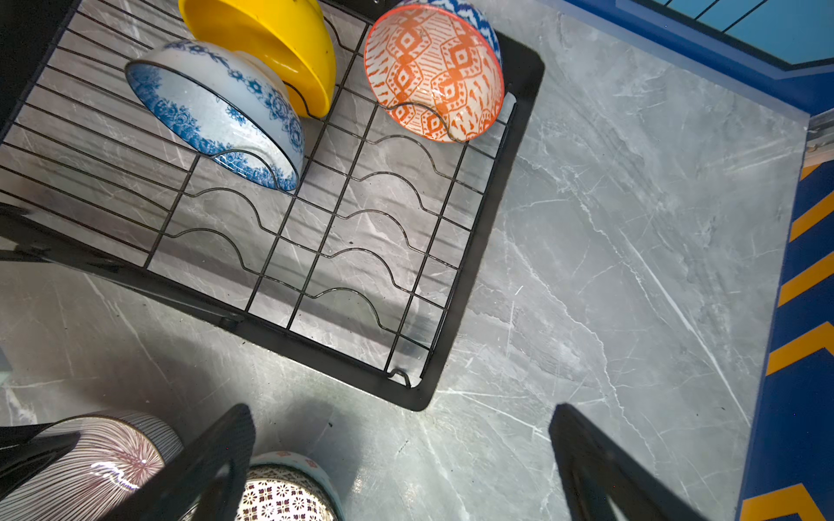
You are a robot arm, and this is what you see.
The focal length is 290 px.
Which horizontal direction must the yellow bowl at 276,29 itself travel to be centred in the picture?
Right
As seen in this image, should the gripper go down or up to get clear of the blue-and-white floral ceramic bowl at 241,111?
Down
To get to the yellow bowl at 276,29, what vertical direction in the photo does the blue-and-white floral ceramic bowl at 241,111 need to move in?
Up
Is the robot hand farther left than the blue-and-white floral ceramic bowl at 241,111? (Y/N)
N
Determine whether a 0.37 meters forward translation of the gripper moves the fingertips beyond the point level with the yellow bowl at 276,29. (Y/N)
Y
